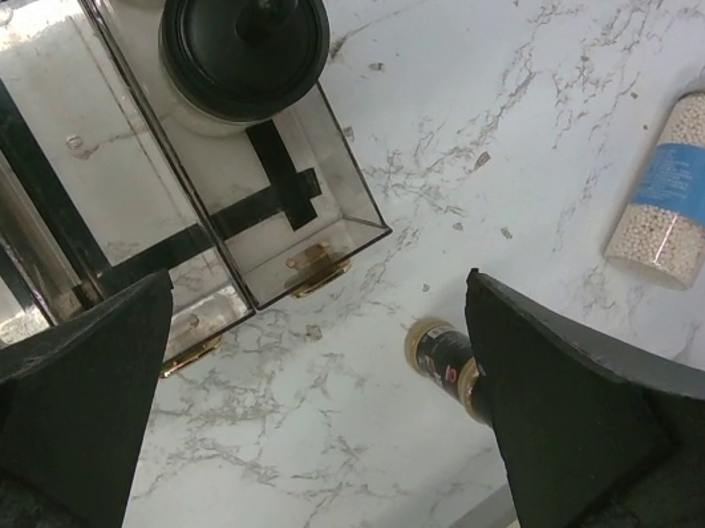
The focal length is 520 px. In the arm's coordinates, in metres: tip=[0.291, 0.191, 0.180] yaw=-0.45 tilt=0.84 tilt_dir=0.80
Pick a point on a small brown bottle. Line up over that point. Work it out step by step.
Small brown bottle: at (441, 352)
Where the gripper would land: (226, 230)
Error right in the picture ≈ 0.122 m
Error up in the picture ≈ -0.075 m
Picture right, in the arm's axes = (cos(yaw), sin(yaw)) = (cos(-0.45), sin(-0.45)) = (0.900, -0.435)
Picture up, in the arm's axes = (-sin(yaw), cos(yaw)) = (0.435, 0.900)
Move = error right * picture right + error up * picture up = 0.122 * (0.900, -0.435) + (-0.075) * (0.435, 0.900) = (0.077, -0.121) m
Target = tip + move = (0.291, 0.191) + (0.077, -0.121) = (0.368, 0.070) m
Distance to move = sqrt(0.077^2 + (-0.121)^2) = 0.143 m
Lined up before the move (within 0.02 m)? 0.143 >= 0.02, so no
